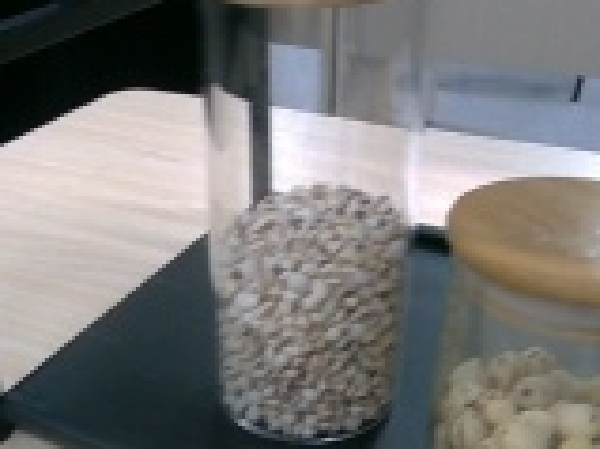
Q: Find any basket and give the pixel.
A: I can't spot any basket.
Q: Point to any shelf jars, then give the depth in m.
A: column 315, row 288, 0.288 meters
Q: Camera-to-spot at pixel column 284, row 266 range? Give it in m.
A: 0.286 meters.
